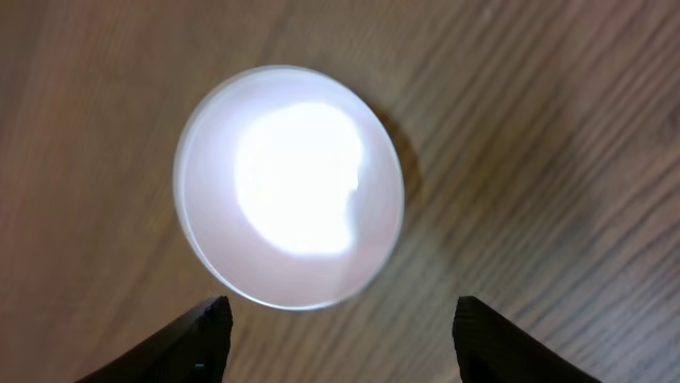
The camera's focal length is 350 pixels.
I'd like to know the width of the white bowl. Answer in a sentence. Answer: Measured across, the white bowl comes to 130 mm.
